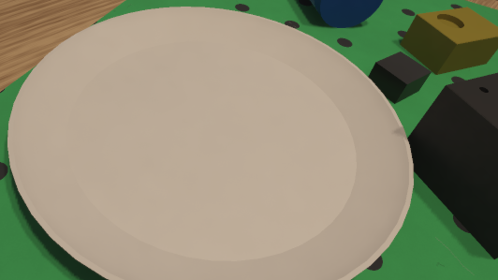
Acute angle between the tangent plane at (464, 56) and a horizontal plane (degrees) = 90
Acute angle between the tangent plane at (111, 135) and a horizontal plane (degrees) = 0
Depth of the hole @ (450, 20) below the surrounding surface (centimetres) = 0.5
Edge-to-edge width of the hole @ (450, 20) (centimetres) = 2.3
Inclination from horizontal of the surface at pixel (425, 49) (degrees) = 90
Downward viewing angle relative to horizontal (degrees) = 47
